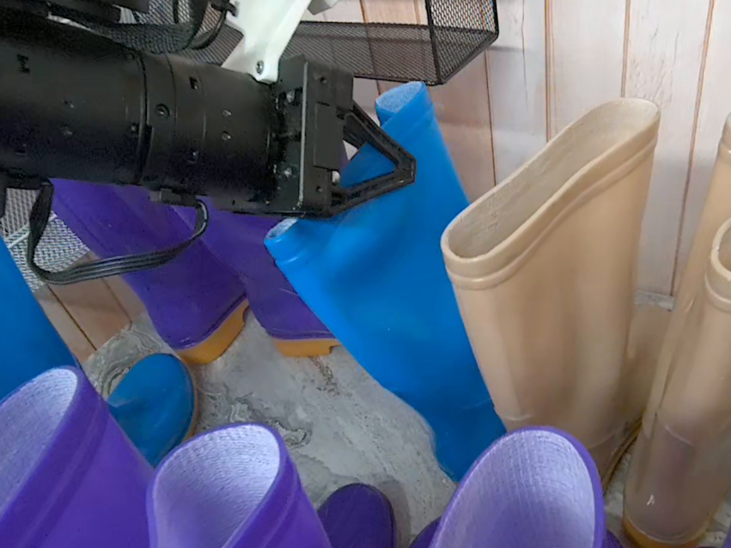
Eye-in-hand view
<question>hey which is further back, the spot at pixel column 57, row 546 or the spot at pixel column 691, row 473
Options: the spot at pixel column 57, row 546 | the spot at pixel column 691, row 473</question>
<answer>the spot at pixel column 691, row 473</answer>
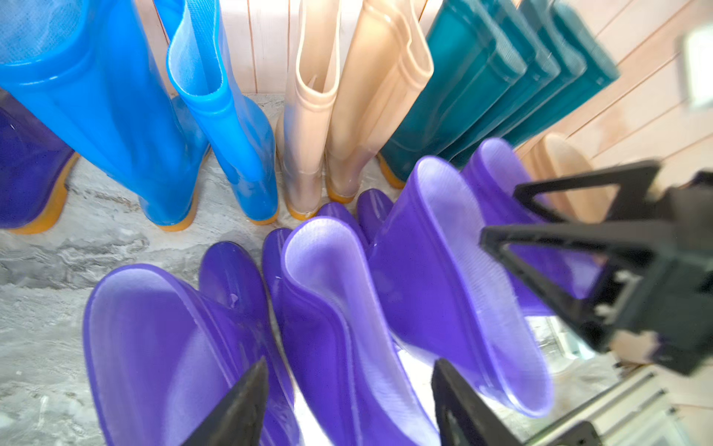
<question>hey which is further back, the spot at pixel column 449, row 344 or the spot at pixel column 300, row 19
Options: the spot at pixel column 300, row 19 | the spot at pixel column 449, row 344</question>
<answer>the spot at pixel column 300, row 19</answer>
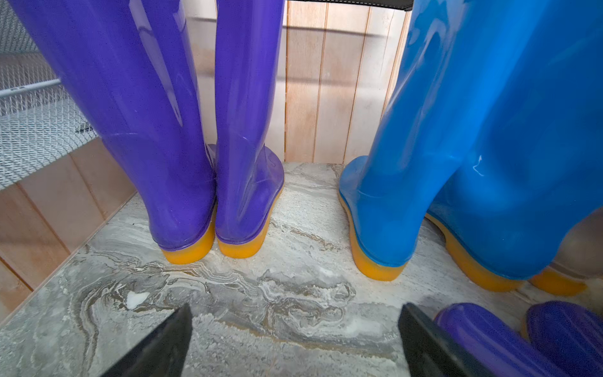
<question>hey which is further back, the spot at pixel column 331, row 306 or the spot at pixel column 138, row 85
Options: the spot at pixel column 331, row 306 | the spot at pixel column 138, row 85</question>
<answer>the spot at pixel column 331, row 306</answer>
